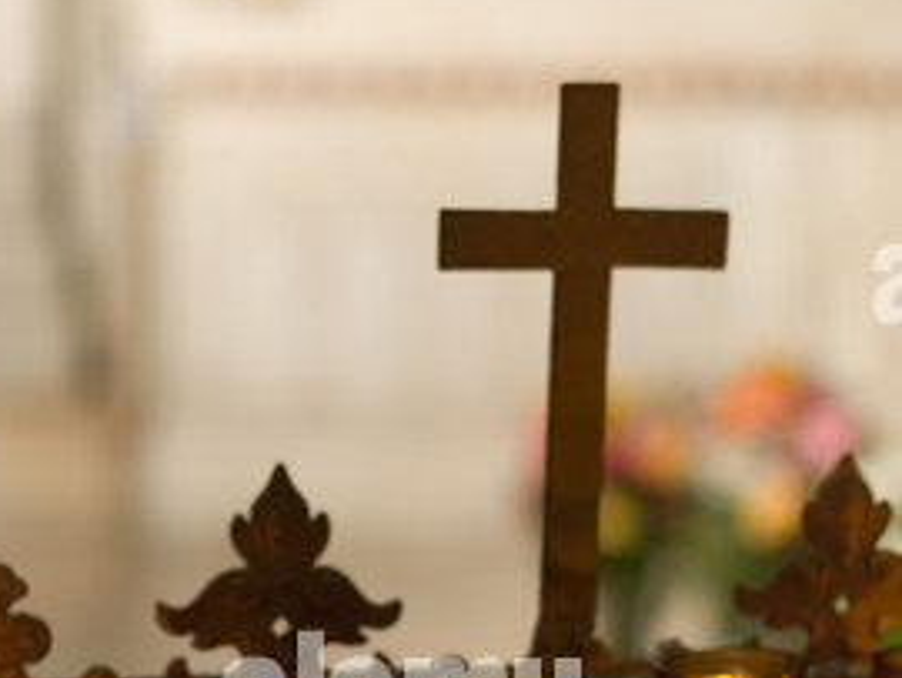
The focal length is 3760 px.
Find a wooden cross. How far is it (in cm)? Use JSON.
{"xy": [582, 332], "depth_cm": 158.8}
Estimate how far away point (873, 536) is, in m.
1.561
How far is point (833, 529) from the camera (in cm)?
155.7
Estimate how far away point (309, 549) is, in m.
1.517
